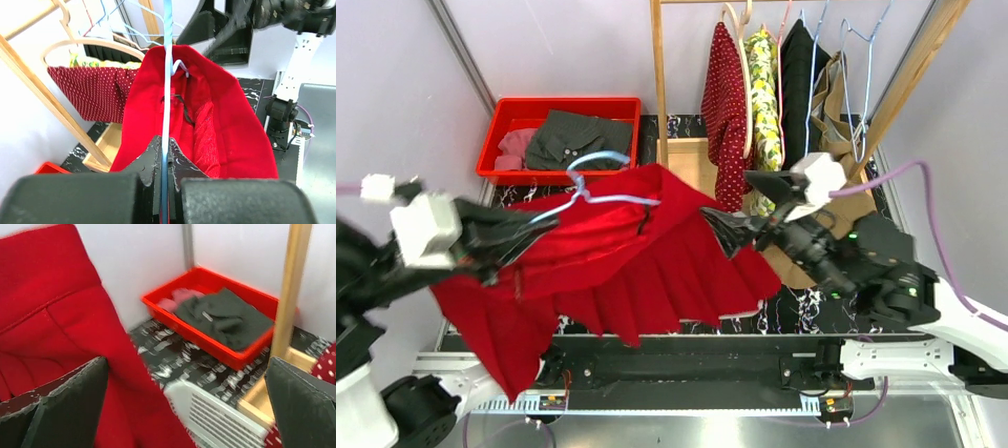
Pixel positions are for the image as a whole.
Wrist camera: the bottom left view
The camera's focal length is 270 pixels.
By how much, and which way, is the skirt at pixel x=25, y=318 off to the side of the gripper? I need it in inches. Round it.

Left: 4 in.

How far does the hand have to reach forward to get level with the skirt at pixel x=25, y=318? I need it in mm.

21 mm.

